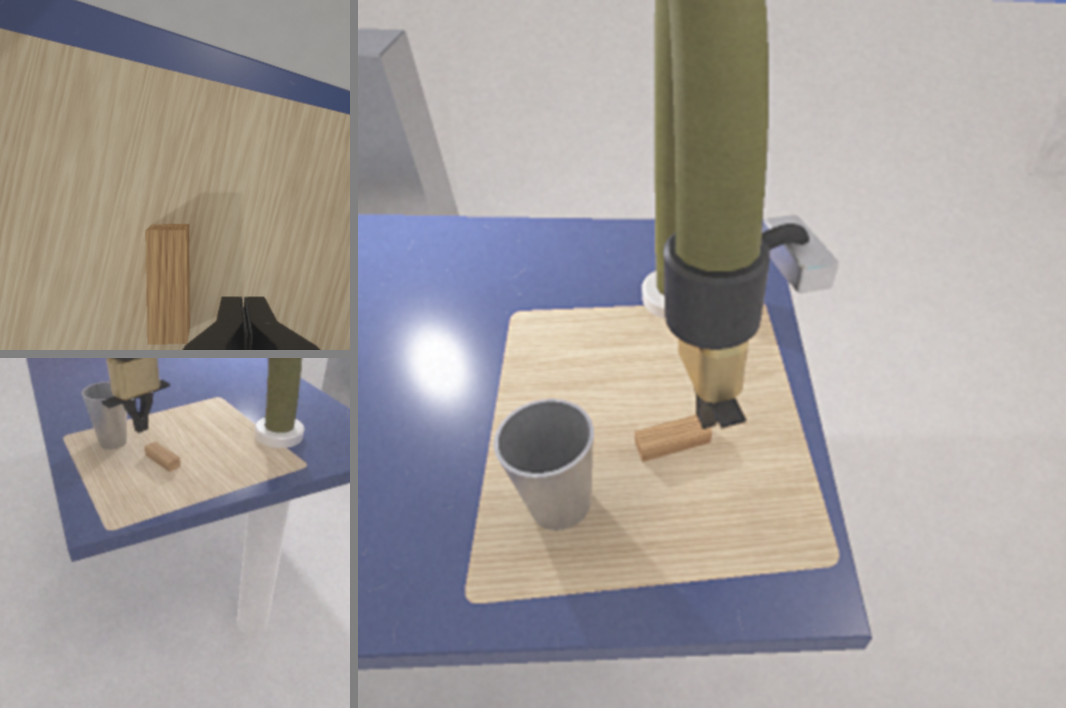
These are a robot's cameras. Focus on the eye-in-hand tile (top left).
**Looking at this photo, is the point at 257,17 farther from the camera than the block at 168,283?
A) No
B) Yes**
B

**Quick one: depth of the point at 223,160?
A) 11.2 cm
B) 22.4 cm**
B

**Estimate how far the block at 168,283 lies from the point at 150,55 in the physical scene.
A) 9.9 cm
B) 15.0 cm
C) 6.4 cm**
B

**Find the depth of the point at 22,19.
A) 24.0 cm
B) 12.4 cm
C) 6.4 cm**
A

